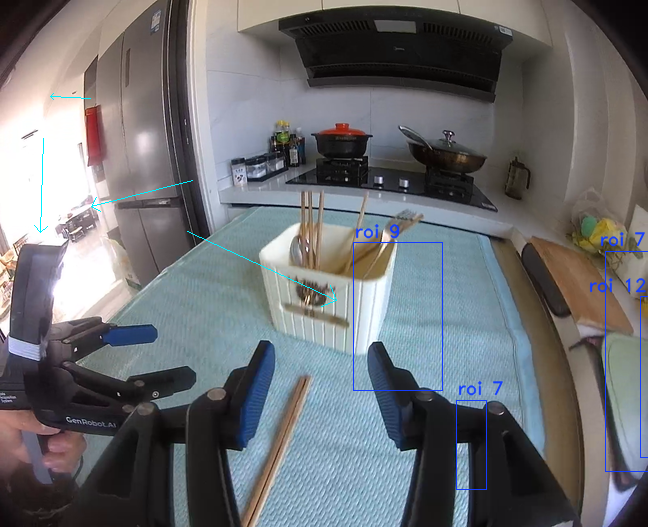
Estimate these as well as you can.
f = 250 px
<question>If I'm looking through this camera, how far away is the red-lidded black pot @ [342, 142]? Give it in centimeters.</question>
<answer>about 83.7 centimetres</answer>
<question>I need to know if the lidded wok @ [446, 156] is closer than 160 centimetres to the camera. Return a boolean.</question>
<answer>true</answer>
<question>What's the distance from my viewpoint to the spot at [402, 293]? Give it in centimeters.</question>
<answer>about 43.0 centimetres</answer>
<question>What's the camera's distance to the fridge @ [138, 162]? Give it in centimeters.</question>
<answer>about 85.2 centimetres</answer>
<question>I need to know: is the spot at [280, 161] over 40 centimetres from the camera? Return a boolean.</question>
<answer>true</answer>
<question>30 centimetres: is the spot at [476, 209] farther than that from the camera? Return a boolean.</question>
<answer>true</answer>
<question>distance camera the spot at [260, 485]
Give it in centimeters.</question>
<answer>about 18.2 centimetres</answer>
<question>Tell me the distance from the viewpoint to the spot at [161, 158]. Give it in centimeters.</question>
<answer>about 79.0 centimetres</answer>
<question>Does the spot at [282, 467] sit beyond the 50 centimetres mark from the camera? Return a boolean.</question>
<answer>false</answer>
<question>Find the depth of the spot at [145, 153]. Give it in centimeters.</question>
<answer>about 80.5 centimetres</answer>
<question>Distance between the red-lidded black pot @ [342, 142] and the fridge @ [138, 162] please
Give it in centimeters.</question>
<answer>about 95.6 centimetres</answer>
